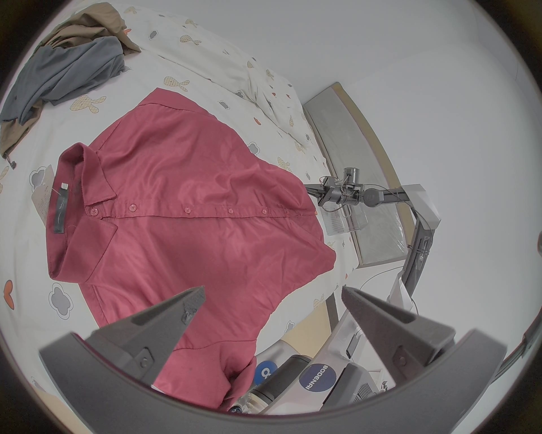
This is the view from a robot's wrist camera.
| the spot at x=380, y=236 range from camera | 77.3 cm |
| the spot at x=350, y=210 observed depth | 57.2 cm |
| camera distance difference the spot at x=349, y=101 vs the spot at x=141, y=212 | 75.0 cm |
